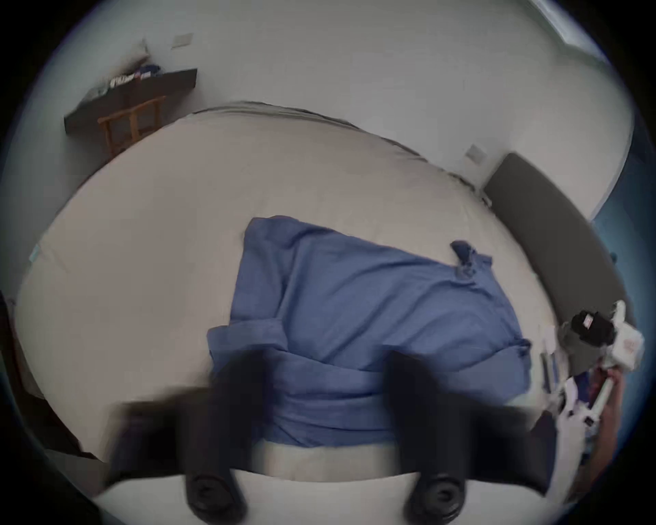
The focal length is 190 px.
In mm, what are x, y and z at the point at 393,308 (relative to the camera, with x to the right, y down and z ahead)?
(93, 65, 264)

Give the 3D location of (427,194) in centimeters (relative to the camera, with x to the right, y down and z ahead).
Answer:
(35.0, -24.2, 60.3)

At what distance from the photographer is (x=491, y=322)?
309mm

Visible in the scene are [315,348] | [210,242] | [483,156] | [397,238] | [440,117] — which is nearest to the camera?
[315,348]

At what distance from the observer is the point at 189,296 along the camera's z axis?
195mm

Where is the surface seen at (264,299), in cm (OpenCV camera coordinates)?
(-7.6, 4.4, 22.0)

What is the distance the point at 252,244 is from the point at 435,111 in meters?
1.342

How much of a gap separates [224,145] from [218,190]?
23.6 centimetres

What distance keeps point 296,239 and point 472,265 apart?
0.406 meters

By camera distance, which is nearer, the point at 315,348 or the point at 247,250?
the point at 315,348

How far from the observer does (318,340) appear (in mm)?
211

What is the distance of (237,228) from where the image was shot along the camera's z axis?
276 millimetres

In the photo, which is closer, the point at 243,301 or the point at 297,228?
the point at 243,301

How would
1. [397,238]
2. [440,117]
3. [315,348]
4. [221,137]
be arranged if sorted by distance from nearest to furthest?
[315,348] < [397,238] < [221,137] < [440,117]

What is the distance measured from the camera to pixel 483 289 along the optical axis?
1.171 feet

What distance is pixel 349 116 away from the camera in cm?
95.7

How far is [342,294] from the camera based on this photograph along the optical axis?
25.5 centimetres

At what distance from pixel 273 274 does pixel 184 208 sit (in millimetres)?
211

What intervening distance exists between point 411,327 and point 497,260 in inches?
21.53

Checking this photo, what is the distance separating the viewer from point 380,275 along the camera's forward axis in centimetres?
29.1

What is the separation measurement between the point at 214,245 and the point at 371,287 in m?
0.235

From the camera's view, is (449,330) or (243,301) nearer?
(243,301)

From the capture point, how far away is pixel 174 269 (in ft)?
0.676
